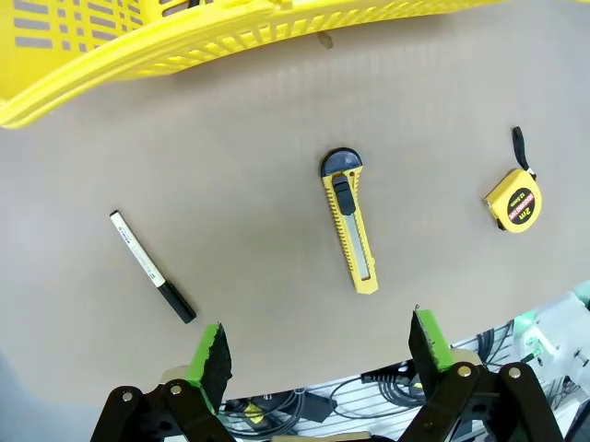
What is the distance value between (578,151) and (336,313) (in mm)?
353

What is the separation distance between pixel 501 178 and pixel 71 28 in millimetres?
390

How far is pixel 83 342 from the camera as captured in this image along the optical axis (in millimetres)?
353

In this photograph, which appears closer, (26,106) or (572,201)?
(26,106)

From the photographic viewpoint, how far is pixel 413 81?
27.0 centimetres

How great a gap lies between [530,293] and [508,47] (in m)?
0.30

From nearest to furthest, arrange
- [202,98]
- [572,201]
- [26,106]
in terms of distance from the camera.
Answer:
[26,106] → [202,98] → [572,201]

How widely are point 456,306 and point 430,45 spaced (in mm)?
280

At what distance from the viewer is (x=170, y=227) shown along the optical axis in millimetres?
308

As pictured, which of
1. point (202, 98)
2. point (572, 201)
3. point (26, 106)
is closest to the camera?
point (26, 106)

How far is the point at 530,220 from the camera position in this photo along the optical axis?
0.29 m

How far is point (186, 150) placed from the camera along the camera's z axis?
0.29 metres

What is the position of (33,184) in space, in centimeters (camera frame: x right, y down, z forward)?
(-28.8, -4.4, 28.9)

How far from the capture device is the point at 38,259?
31.7 cm

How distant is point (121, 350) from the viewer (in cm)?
35.5

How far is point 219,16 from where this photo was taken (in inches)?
3.50

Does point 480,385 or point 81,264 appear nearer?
point 480,385

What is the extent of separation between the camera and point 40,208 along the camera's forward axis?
11.73 inches

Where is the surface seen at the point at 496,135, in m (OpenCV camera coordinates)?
(0.205, -0.089, 0.286)

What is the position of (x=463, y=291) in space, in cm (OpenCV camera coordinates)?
(19.2, 7.6, 33.9)

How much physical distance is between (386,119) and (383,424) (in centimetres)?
61.8

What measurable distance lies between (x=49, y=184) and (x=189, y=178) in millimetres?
167

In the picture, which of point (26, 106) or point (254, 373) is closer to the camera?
point (26, 106)
